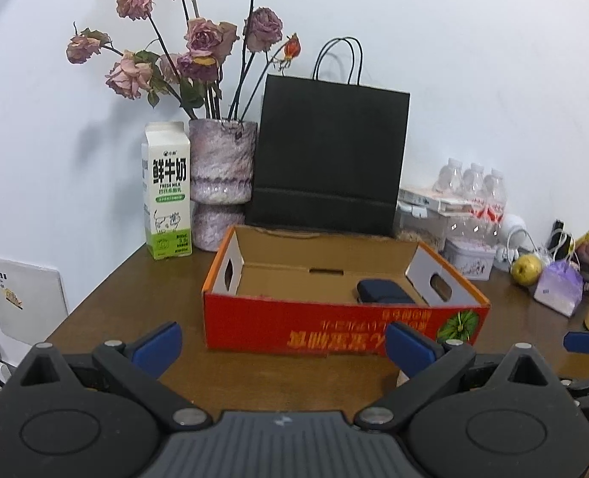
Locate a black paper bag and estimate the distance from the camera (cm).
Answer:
(328, 162), 52.9 cm

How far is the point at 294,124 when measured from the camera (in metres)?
0.511

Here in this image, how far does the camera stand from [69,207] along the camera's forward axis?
65.3 cm

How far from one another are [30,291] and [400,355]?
1.042 meters

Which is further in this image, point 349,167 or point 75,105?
point 75,105

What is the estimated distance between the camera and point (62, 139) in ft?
1.962

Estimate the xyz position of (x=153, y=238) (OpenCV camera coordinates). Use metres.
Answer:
(-0.237, -0.002, 0.500)

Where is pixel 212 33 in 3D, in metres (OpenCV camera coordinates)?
(-0.110, -0.283, 0.360)

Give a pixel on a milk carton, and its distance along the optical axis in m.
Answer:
(167, 200), 0.495 m

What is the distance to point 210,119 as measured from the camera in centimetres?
48.5

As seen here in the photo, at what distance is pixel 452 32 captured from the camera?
53.6 cm

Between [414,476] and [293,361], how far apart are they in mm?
291

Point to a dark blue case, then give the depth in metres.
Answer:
(384, 292), 0.424 metres

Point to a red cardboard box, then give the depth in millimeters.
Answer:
(341, 332), 316 millimeters

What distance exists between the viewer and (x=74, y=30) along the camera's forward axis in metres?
0.508

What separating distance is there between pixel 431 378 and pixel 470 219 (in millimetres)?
653

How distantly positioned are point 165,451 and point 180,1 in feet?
2.475

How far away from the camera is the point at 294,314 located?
30.4cm

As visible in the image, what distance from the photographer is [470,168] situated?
622mm

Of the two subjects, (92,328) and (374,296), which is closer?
(92,328)

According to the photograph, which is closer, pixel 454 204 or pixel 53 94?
pixel 454 204
